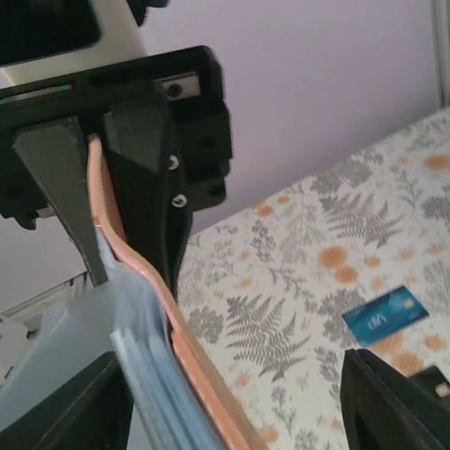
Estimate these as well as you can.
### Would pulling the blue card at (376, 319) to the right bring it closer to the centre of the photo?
no

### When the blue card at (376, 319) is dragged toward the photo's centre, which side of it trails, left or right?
right

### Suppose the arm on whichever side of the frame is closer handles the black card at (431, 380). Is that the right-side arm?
yes

